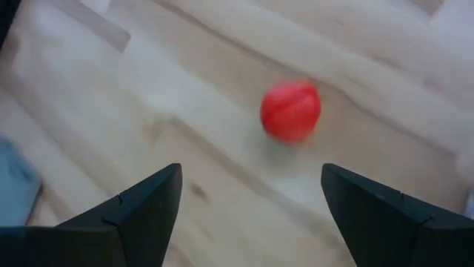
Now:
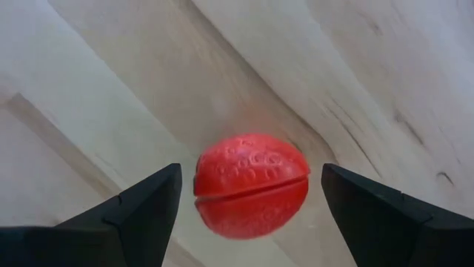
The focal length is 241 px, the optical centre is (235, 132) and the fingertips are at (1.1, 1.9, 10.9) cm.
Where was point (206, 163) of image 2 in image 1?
[265, 101]
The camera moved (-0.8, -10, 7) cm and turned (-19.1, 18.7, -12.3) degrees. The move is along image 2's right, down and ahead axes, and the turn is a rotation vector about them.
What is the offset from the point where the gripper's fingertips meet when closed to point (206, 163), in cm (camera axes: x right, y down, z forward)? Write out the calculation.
In image 1: (265, 101)
Lens distortion: small
With the camera's turn undone = (265, 101) rotated by (19.1, -18.7, 12.3) degrees = (201, 11)
Shift in y = 11 - 163 = -152 px
Pixels from centre = 11 - 132 = -121 px
Depth = (focal length × move down - pixels from centre × move ahead) / shift = (241 × (-10) - (-121) × 7) / (-152) = (-2410 - (-847)) / (-152) = -1563 / (-152) = 10.3 cm
Right of the camera = (x - centre x) × depth / focal length = (206 - 235) × 10.3 / 241 = -1.2 cm
Down from the camera = (y - centre y) × depth / focal length = (163 - 132) × 10.3 / 241 = 1.3 cm
From the fingertips = (right, down, depth) - fingertips = (-1.2, 1.3, 10.3) - (1.1, 1.9, 10.9) = (-2.3, -0.6, -0.6) cm
Between the fingers? maybe
